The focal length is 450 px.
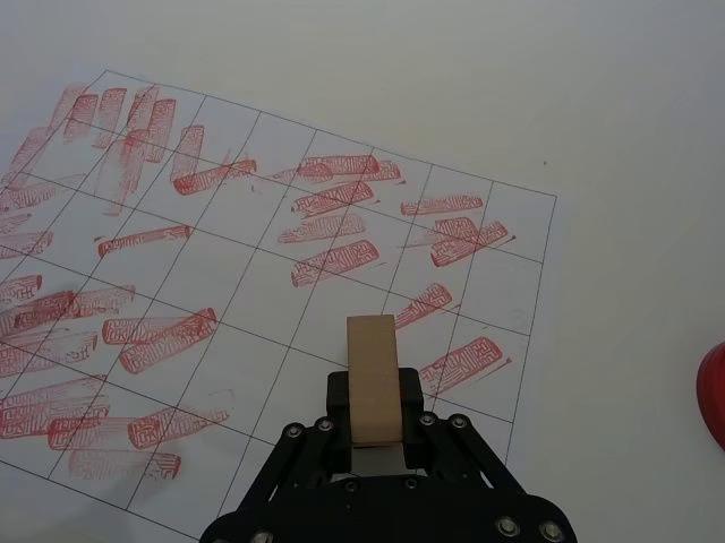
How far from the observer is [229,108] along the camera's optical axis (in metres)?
0.244

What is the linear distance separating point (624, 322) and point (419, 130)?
0.137m

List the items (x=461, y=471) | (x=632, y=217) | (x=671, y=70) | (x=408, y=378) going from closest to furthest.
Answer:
1. (x=461, y=471)
2. (x=408, y=378)
3. (x=632, y=217)
4. (x=671, y=70)

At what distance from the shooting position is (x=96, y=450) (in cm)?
17.4

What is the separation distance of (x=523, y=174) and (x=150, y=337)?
0.196 metres

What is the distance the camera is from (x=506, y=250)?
0.693 ft

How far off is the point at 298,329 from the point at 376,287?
40mm

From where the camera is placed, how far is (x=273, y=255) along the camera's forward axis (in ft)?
0.687

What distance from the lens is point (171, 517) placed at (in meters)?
0.166

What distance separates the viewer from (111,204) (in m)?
0.220

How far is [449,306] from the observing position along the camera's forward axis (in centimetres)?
20.0

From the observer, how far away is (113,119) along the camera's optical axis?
0.791 feet

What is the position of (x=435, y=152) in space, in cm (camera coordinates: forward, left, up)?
(23.3, -3.9, 6.3)

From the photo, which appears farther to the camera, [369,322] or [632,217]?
[632,217]

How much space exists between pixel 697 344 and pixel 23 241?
1.029 feet

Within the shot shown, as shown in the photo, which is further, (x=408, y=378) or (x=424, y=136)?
(x=424, y=136)

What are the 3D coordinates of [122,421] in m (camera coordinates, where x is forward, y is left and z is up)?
(0.179, 0.096, -0.061)

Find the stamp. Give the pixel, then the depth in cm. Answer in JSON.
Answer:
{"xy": [373, 377], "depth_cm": 16.5}
